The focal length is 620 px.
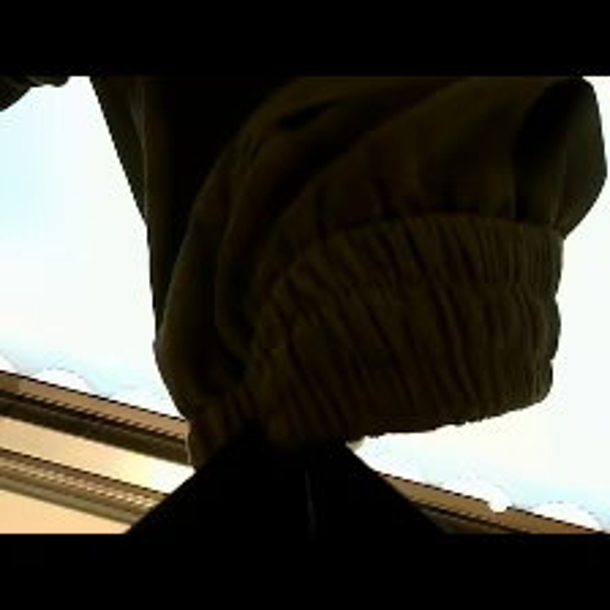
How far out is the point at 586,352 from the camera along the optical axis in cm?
44.6

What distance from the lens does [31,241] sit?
1.598 ft

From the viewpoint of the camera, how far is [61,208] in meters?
0.471

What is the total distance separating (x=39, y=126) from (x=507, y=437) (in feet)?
1.396

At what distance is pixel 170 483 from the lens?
1.777 ft

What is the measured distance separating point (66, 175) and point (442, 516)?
1.338ft

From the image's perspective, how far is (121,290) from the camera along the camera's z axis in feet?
1.606

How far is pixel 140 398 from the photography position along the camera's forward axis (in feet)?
1.738

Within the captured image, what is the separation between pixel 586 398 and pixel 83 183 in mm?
405

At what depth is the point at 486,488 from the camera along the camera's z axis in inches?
20.56

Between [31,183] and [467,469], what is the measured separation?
1.352 ft

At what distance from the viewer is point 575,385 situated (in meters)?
0.463

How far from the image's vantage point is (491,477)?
517 mm

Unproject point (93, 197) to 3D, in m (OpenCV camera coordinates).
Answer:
(-0.127, -0.103, 0.461)

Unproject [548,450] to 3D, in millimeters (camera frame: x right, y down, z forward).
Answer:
(223, 89, 494)

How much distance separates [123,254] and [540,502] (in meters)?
0.392

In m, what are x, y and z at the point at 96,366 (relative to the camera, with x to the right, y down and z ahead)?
(-0.142, 0.024, 0.524)

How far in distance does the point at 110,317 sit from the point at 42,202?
0.101 meters
